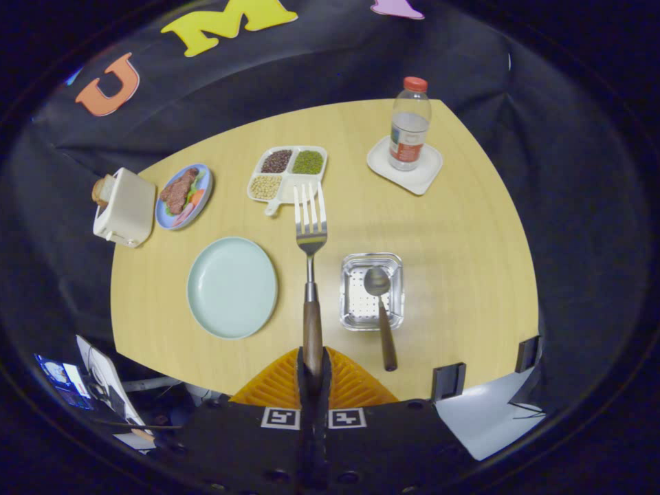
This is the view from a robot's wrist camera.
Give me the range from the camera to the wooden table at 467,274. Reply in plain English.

From where the picture was taken, the wooden table at 467,274 is about 31.8 cm away.

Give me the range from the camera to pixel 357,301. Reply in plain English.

From where the picture was taken, pixel 357,301 is about 32.3 cm away.

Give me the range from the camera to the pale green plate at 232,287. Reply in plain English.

From where the picture was taken, the pale green plate at 232,287 is about 37.5 cm away.

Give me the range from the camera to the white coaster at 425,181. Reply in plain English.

From where the picture was taken, the white coaster at 425,181 is about 37.6 cm away.

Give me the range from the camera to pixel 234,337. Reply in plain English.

From where the picture was taken, pixel 234,337 is about 32.5 cm away.

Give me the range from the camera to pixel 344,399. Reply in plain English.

From where the picture was taken, pixel 344,399 is about 7.5 cm away.

